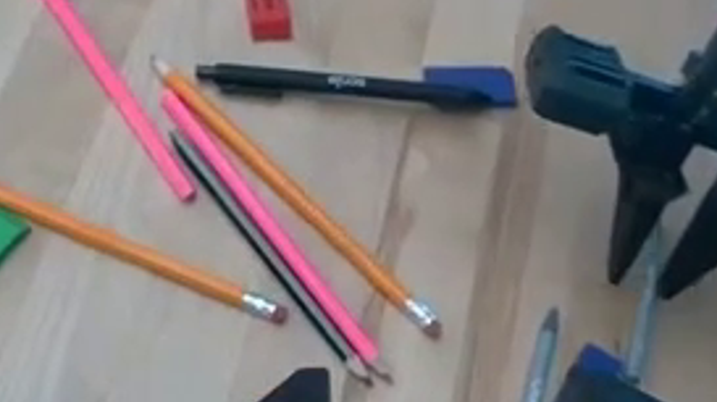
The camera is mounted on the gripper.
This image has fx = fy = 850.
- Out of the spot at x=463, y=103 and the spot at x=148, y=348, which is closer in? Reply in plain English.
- Pretty sure it's the spot at x=148, y=348.
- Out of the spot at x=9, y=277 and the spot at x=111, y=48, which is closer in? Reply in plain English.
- Pretty sure it's the spot at x=9, y=277.
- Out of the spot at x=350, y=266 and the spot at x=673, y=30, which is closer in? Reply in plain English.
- Pretty sure it's the spot at x=350, y=266.
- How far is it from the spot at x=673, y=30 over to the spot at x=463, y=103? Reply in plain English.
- I'd say 14.7 cm.
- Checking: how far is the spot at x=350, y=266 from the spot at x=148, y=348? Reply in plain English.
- 9.6 cm
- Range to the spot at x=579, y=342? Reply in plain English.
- Around 38.8 cm.
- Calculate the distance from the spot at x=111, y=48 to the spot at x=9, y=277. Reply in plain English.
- My estimate is 12.5 cm.
